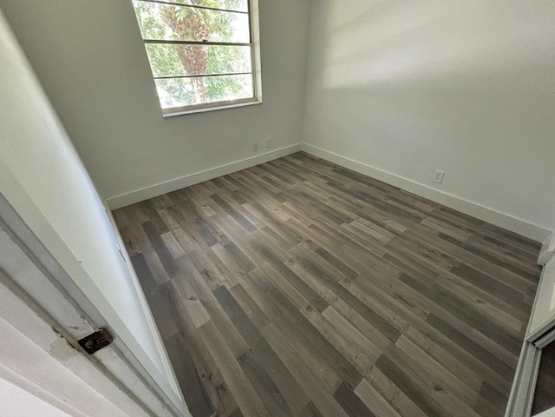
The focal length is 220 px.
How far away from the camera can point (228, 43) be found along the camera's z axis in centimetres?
233

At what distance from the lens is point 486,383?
101cm

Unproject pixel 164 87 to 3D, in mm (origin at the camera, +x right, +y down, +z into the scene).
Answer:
(-1093, -1168, 2129)

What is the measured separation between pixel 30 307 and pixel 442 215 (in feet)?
8.61

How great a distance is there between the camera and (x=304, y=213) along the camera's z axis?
215cm

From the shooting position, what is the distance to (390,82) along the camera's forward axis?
89.3 inches

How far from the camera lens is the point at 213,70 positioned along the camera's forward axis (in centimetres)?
235

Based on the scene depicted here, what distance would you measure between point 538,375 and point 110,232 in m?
2.30

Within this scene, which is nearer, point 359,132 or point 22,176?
point 22,176

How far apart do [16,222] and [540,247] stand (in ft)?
9.17

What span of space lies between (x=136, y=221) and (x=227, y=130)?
139cm

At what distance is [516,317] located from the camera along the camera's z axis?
127 centimetres

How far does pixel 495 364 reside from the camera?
1073 millimetres

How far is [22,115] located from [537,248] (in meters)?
2.94

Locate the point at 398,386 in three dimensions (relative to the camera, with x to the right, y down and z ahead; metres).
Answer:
(0.55, 0.81, 1.00)

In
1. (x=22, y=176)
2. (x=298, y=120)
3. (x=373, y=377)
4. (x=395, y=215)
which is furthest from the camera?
(x=298, y=120)

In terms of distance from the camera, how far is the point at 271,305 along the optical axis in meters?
1.33

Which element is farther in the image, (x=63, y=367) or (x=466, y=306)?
(x=466, y=306)

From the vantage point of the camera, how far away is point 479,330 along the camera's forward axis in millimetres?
1209

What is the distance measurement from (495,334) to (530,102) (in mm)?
1637

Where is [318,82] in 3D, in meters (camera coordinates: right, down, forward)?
(0.55, -1.67, 2.92)

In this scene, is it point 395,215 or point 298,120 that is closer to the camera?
point 395,215

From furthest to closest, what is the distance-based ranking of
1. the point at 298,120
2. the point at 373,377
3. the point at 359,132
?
the point at 298,120, the point at 359,132, the point at 373,377
